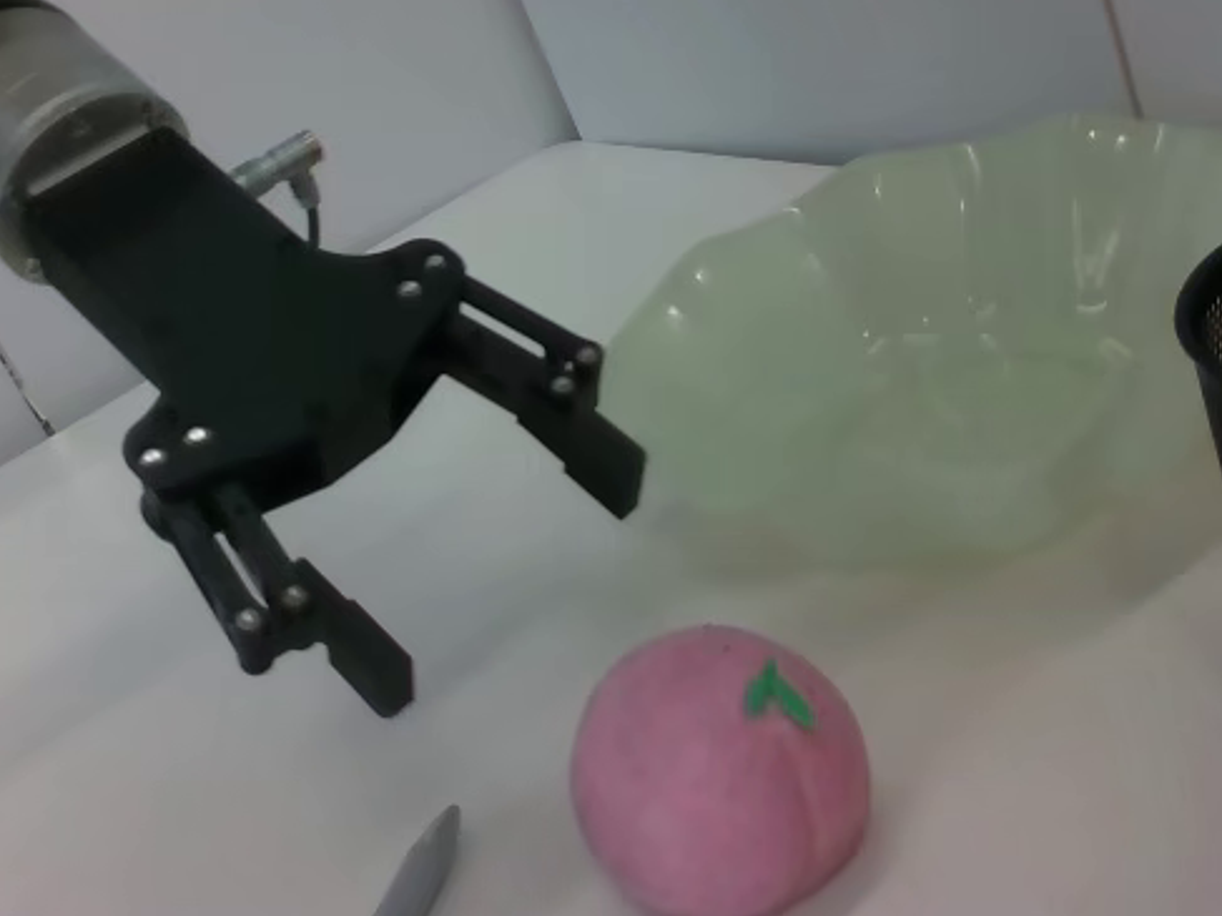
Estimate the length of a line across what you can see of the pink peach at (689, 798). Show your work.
Physical size ≈ 6.6 cm
Opposite edges: (606, 866), (832, 682)
Apparent size = √((832 - 606)² + (866 - 682)²) = 291 px
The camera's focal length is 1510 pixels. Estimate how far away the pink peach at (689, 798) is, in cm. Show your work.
Depth = focal length × physical size / apparent size = 1510 × 6.6 / 291 = 34.2 cm
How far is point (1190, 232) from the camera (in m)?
0.471
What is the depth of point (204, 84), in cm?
84.5
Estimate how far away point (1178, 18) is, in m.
0.527
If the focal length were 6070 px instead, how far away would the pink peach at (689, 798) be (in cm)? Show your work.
Depth = focal length × physical size / apparent size = 6070 × 6.6 / 291 = 137.7 cm
